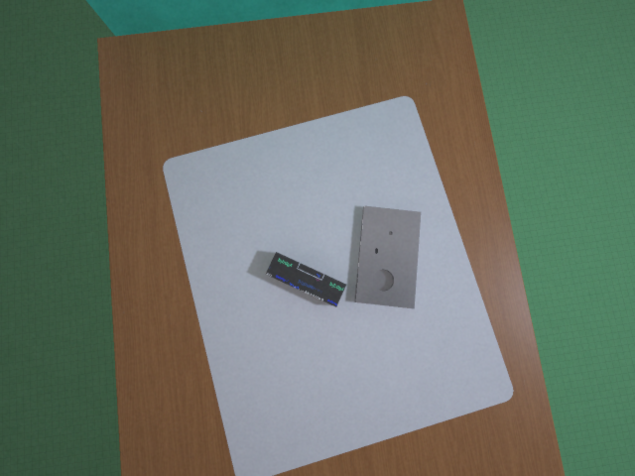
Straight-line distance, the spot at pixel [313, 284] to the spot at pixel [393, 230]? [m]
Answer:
~0.152 meters.
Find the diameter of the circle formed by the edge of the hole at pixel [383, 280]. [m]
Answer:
~0.033 meters.
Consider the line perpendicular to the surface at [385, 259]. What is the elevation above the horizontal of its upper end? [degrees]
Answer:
~90°.
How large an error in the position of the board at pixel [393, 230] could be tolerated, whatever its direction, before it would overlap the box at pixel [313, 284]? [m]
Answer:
~0.017 meters.
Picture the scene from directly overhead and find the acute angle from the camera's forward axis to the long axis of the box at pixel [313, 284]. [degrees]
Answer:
~70°.
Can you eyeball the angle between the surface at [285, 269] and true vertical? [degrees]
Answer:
~90°.
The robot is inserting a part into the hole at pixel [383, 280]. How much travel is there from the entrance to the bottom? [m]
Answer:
~0.009 meters.
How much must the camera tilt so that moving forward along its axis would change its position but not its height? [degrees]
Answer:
~83°.
